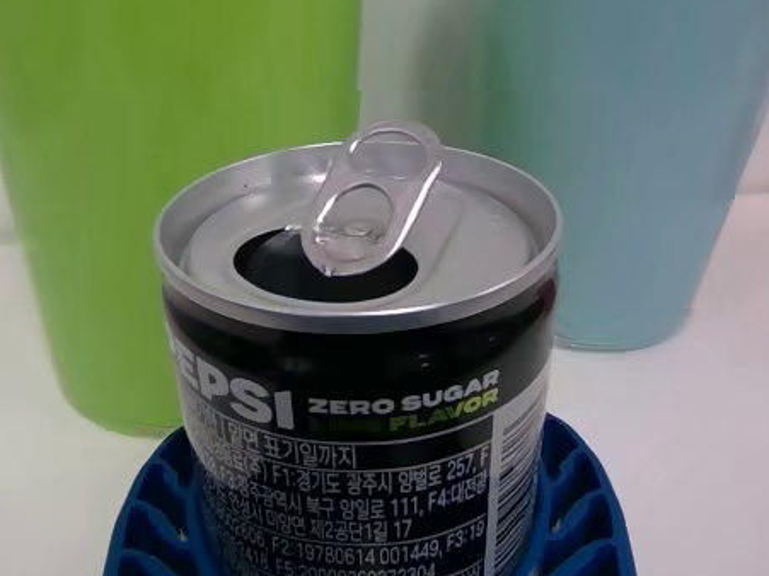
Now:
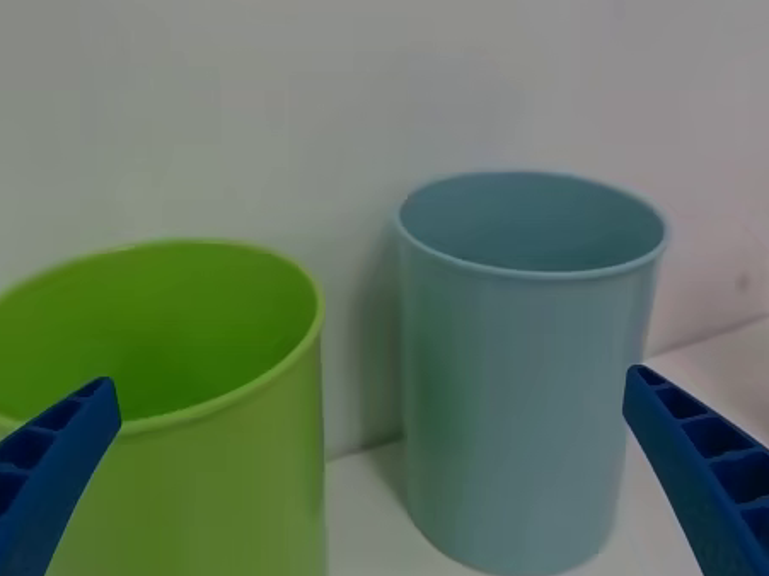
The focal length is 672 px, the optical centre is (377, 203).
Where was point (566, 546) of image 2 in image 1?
[629, 315]
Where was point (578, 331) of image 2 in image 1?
[701, 10]
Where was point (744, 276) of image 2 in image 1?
out of view
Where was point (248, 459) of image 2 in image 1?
[250, 18]
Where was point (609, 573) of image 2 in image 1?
[674, 360]
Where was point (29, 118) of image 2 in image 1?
out of view
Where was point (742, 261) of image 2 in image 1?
out of view
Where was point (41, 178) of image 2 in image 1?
out of view
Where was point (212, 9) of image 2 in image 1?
out of view
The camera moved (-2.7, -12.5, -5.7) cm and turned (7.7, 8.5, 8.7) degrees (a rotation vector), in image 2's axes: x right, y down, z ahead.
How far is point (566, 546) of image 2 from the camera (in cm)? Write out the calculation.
Same point in image 1: (629, 315)
Lens distortion: small
With the camera's turn undone = (629, 315) rotated by (-7.7, -8.5, -8.7) degrees = (546, 371)
Parallax in y = 371 - 546 = -175 px
Pixels from centre = 371 - 203 = 168 px
Depth = (focal length * move down - pixels from centre * move ahead) / parallax = (672 * (-12.5) - 168 * (-5.7)) / (-175) = (-8400 - (-957.6)) / (-175) = -7442.4 / (-175) = 42.5 cm
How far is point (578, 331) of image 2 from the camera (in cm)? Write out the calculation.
Same point in image 1: (701, 10)
Lens distortion: small
With the camera's turn undone = (701, 10) rotated by (-7.7, -8.5, -8.7) degrees = (555, 77)
Parallax in y = 77 - 331 = -254 px
Pixels from centre = 77 - 203 = -126 px
Depth = (focal length * move down - pixels from centre * move ahead) / parallax = (672 * (-12.5) - (-126) * (-5.7)) / (-254) = (-8400 - 718.2) / (-254) = -9118.2 / (-254) = 35.9 cm
